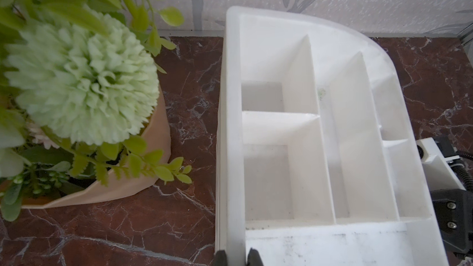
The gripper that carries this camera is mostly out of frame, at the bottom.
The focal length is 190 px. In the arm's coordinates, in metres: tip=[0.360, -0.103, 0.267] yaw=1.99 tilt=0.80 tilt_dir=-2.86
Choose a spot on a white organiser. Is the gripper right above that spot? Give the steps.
White organiser: pixel (324, 196)
Going straight down, the gripper lands at: (237, 259)
Error right in the image ~ 0.059 m
Error up in the image ~ 0.032 m
Image right, in the arm's axes = (cos(yaw), sin(yaw)) = (cos(1.99), sin(1.99)) = (-0.407, 0.913)
Image up, in the arm's axes = (-sin(yaw), cos(yaw)) = (-0.913, -0.407)
Move = error right * image right + error up * image up = 0.059 * (-0.407, 0.913) + 0.032 * (-0.913, -0.407) = (-0.053, 0.041) m
New position = tip + move = (0.360, -0.103) + (-0.053, 0.041) = (0.307, -0.062) m
Distance to move = sqrt((-0.053)**2 + 0.041**2) = 0.067 m
Lined up (within 0.02 m)? 0.067 >= 0.02, so no
